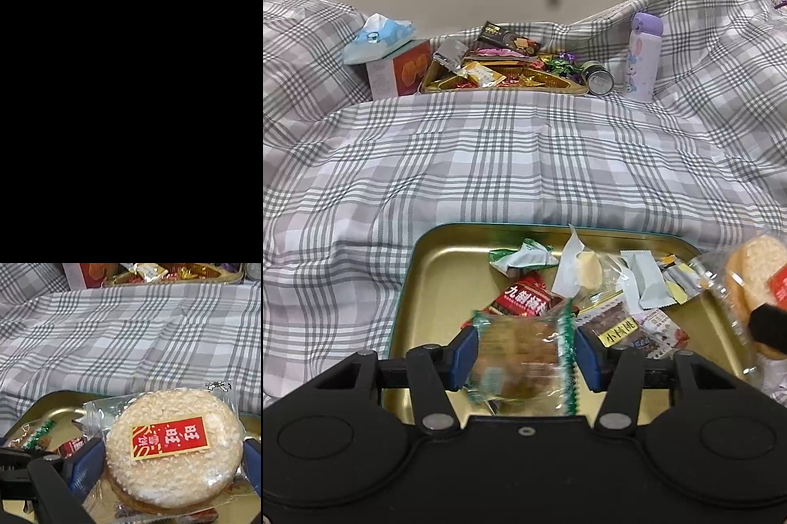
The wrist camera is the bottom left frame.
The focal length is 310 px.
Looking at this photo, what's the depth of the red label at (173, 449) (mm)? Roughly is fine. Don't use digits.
one hundred thirty-two millimetres
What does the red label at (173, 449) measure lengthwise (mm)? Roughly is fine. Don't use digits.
thirty-three millimetres
